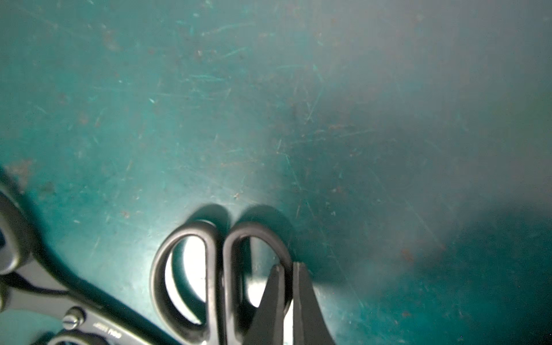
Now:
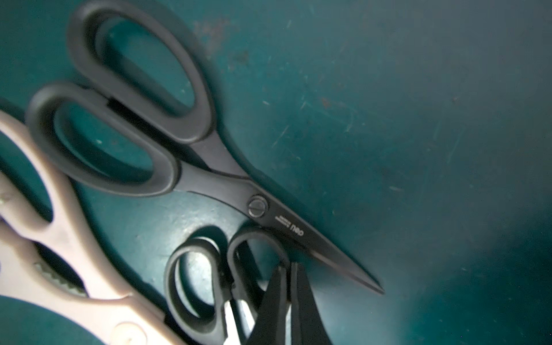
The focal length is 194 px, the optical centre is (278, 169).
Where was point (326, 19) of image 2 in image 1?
[109, 145]
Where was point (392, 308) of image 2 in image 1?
out of view
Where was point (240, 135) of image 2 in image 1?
[61, 250]
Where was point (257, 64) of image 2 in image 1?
[62, 191]
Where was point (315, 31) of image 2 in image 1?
[103, 156]
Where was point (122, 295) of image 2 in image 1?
out of view
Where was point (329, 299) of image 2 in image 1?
out of view
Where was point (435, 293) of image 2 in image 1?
out of view
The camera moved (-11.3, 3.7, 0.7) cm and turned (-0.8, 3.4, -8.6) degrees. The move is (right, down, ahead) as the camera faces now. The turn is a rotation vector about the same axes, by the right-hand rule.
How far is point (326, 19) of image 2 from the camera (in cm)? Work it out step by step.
In image 1: (109, 145)
Lens distortion: small, but non-square pixels can throw off triangulation
Estimated depth ≈ 8.8 cm
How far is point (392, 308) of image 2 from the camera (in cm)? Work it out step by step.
In image 1: out of view, so can't triangulate
Estimated depth ≈ 10.2 cm
